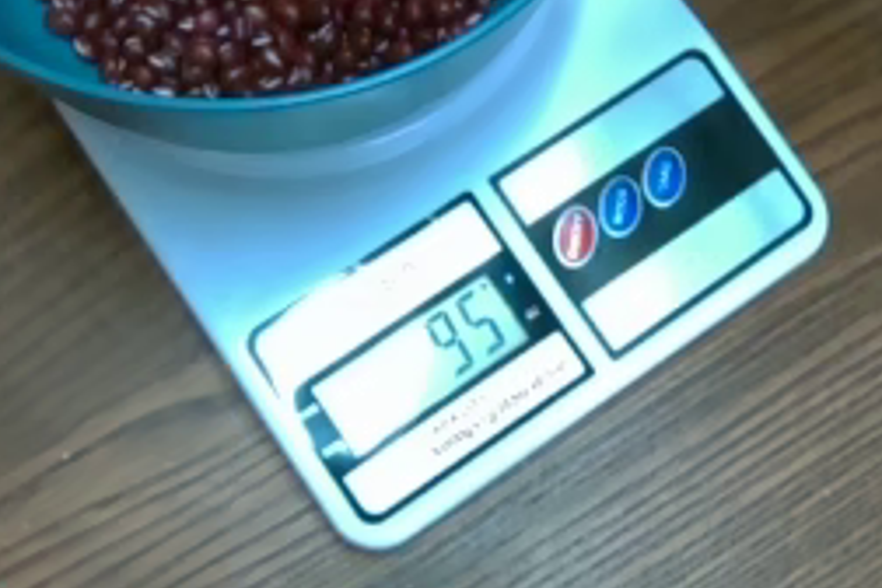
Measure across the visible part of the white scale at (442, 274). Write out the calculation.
True span: about 15.0 cm
Opposite edges: (214, 340), (694, 19)
Span in the image = sqrt((694 - 214)^2 + (340 - 19)^2) = 577 px
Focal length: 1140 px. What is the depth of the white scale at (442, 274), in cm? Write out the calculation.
Distance from the camera = focal length * true span / span in the image = 1140 * 15.0 / 577 = 29.6 cm
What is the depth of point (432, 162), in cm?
28.8
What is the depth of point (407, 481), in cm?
27.5
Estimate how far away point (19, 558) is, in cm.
28.2
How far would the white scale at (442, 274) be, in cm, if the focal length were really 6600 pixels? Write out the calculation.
Distance from the camera = focal length * true span / span in the image = 6600 * 15.0 / 577 = 171.6 cm
